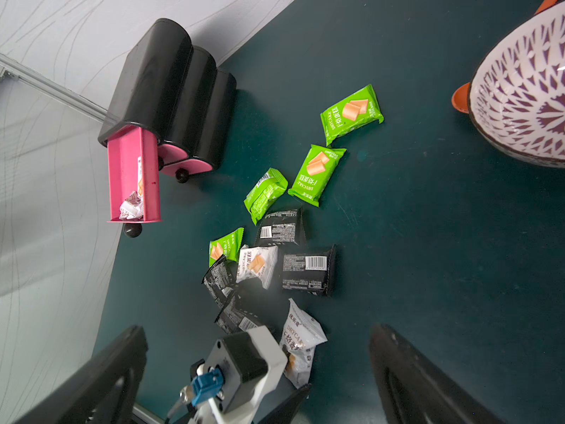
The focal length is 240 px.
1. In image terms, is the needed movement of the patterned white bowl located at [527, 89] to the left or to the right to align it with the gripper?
left
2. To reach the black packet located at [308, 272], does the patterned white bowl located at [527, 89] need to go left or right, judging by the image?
left
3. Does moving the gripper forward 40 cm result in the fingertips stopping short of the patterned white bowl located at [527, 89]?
no
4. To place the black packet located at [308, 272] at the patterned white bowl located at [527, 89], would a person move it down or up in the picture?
up
